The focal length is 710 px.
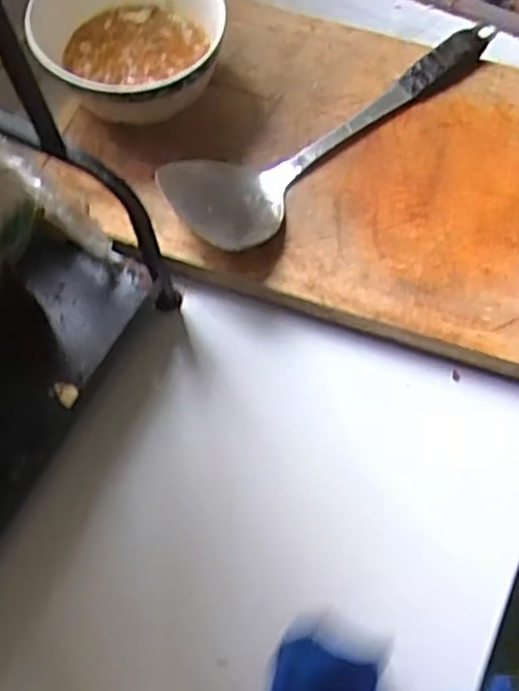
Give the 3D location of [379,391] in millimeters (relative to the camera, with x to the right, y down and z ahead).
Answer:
(94, 35, 548)

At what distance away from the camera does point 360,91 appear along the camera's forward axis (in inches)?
24.07

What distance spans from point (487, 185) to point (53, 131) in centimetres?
34.3

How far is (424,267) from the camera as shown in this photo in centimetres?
54.4

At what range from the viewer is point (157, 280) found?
0.538 metres

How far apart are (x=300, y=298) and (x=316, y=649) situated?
243 mm

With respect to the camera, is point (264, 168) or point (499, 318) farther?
point (264, 168)

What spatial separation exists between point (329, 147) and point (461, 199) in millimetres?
119

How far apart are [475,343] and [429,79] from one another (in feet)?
0.813

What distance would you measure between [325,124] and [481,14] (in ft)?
0.798

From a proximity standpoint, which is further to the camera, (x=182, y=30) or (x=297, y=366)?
(x=182, y=30)

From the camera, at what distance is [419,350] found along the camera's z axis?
0.542 m

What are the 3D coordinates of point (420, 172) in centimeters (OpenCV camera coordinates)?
(13.5, -14.5, 57.9)

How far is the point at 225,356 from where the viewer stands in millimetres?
552

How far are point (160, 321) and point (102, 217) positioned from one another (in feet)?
0.319

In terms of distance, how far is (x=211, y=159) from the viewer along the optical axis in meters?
0.586

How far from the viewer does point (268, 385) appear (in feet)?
1.798

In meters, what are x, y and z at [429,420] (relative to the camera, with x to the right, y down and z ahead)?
(0.133, 0.057, 0.548)

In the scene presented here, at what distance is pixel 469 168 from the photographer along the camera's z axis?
22.86 inches

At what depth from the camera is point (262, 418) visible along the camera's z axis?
1.804 feet
